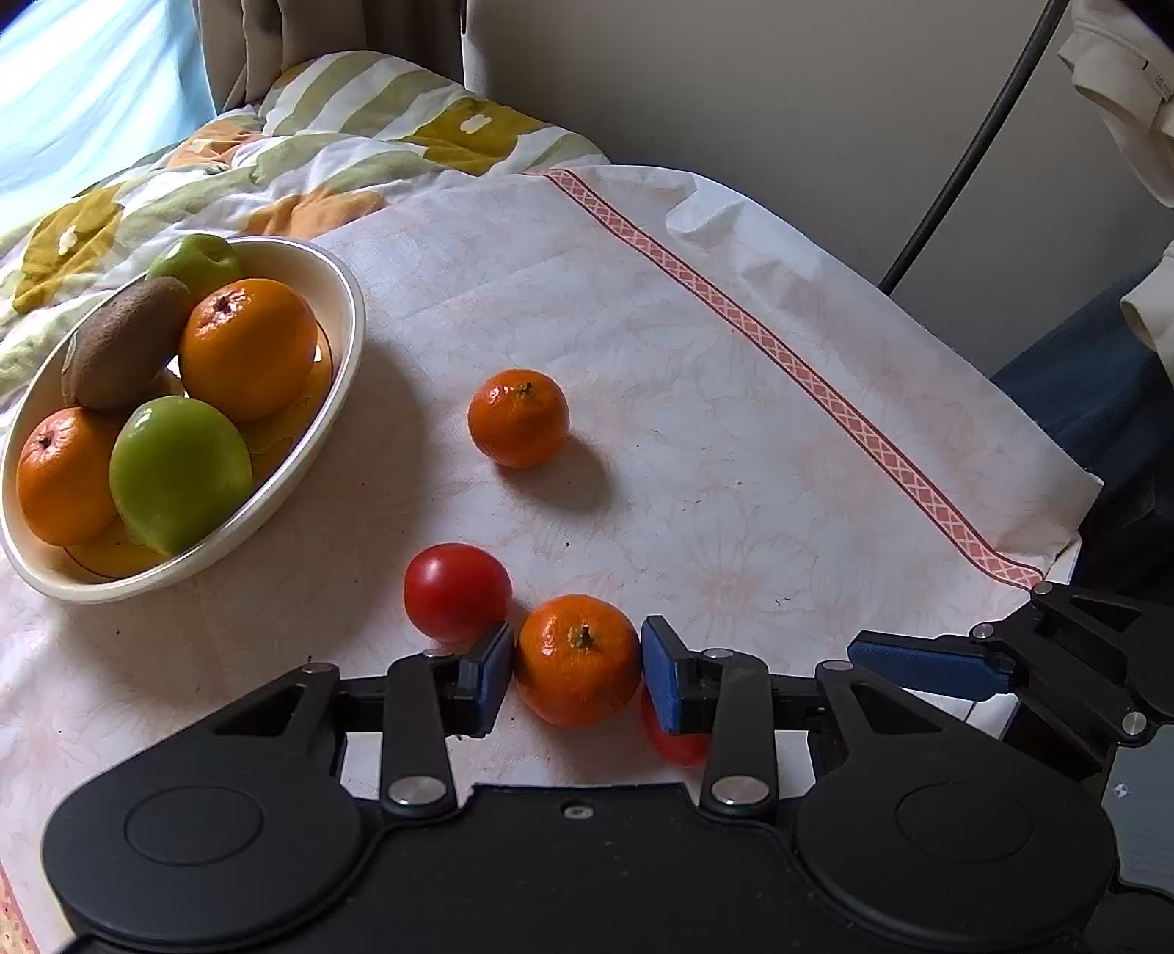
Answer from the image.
Operator: To grasp the red tomato near (x=458, y=591), what opening width is needed (m)?
Robot: 0.033 m
Operator: Which lies at a shorter distance from the camera: the bowl or the red tomato near (x=458, y=591)?
Robot: the red tomato
Operator: Please determine how far apart the bowl near (x=303, y=266) and the red tomato near (x=458, y=591) are. I need it in m.
Robot: 0.179 m
